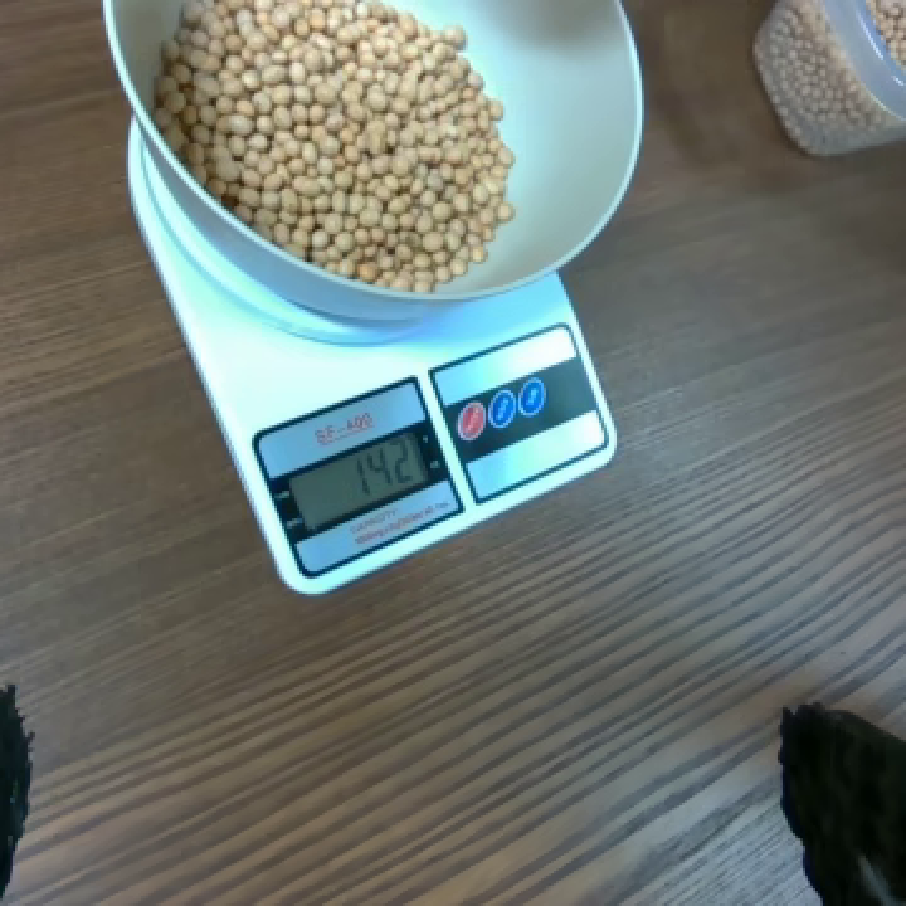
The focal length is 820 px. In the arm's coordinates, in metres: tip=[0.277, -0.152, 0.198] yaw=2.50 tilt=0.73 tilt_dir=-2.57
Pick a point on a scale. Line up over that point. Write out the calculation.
Scale: pixel (419, 471)
Spot straight below the gripper: (244, 669)
Error right in the image ≈ 0.060 m
Error up in the image ≈ 0.073 m
Image right, in the arm's axes = (cos(yaw), sin(yaw)) = (cos(2.50), sin(2.50)) = (-0.801, 0.598)
Image up, in the arm's axes = (-sin(yaw), cos(yaw)) = (-0.598, -0.801)
Move = error right × image right + error up × image up = 0.060 × (-0.801, 0.598) + 0.073 × (-0.598, -0.801) = (-0.092, -0.023) m
Target = tip + move = (0.277, -0.152) + (-0.092, -0.023) = (0.185, -0.175) m
Length of the move = √((-0.092)² + (-0.023)²) = 0.095 m
Lined up before the move (within 0.02 m)? 0.095 ≥ 0.02, so no
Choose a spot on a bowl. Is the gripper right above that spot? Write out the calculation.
Bowl: pixel (605, 157)
Spot straight below the gripper: (244, 669)
Error right in the image ≈ 0.100 m
Error up in the image ≈ 0.168 m
Image right, in the arm's axes = (cos(yaw), sin(yaw)) = (cos(2.50), sin(2.50)) = (-0.801, 0.598)
Image up, in the arm's axes = (-sin(yaw), cos(yaw)) = (-0.598, -0.801)
Move = error right × image right + error up × image up = 0.100 × (-0.801, 0.598) + 0.168 × (-0.598, -0.801) = (-0.181, -0.075) m
Target = tip + move = (0.277, -0.152) + (-0.181, -0.075) = (0.096, -0.227) m
Length of the move = √((-0.181)² + (-0.075)²) = 0.196 m
Lined up (within 0.02 m)? 0.196 ≥ 0.02, so no
